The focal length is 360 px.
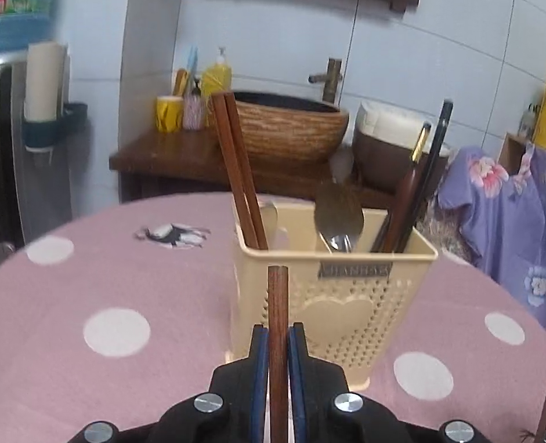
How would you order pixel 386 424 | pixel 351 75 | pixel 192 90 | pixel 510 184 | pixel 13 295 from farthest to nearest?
pixel 351 75 > pixel 192 90 > pixel 510 184 > pixel 13 295 > pixel 386 424

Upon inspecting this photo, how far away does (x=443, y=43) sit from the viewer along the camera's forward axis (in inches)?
41.35

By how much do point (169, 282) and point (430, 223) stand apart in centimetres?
67.9

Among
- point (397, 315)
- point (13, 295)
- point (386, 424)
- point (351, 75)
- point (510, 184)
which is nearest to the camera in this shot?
point (386, 424)

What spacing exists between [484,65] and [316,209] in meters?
1.235

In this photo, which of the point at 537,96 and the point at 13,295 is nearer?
the point at 13,295

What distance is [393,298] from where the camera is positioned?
0.812 ft

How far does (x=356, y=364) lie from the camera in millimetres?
283

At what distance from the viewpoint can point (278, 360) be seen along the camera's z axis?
0.366ft

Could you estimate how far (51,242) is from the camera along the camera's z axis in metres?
0.440

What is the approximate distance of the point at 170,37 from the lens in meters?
1.043

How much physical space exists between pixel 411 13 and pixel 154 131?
0.955 metres

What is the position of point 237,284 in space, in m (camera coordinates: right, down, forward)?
(-0.025, 0.043, 0.241)

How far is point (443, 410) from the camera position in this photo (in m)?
0.282

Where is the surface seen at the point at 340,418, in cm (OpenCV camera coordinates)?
(1.5, 4.4, 7.0)

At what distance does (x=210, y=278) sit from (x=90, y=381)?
7.99 inches

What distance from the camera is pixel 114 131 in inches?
33.20

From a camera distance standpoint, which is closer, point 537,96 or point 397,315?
point 397,315

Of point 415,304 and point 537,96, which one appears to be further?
point 537,96

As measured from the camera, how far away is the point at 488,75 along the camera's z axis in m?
1.079

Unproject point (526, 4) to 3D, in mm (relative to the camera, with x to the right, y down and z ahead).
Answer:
(972, -869, 921)

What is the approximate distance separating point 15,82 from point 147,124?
0.488m

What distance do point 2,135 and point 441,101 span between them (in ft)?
4.369
